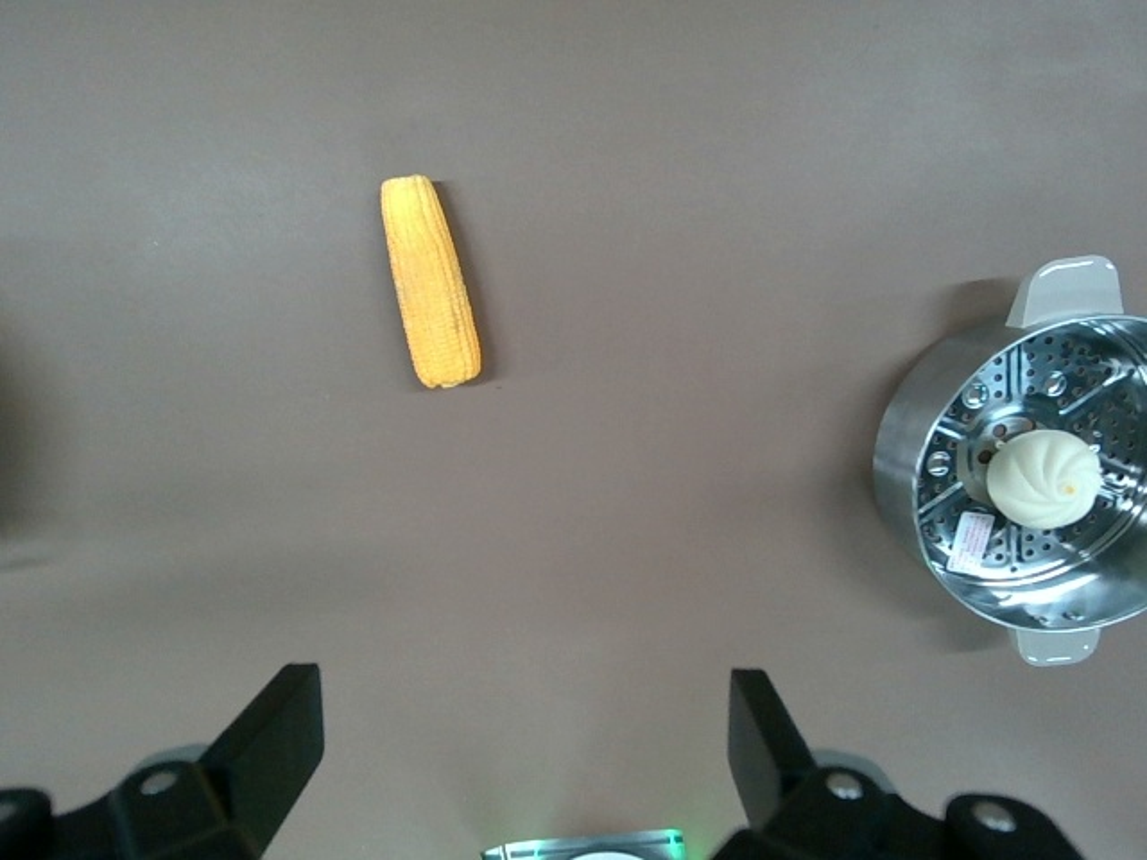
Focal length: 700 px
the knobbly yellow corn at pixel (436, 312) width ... 4.7 centimeters
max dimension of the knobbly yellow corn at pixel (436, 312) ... 15.3 centimeters
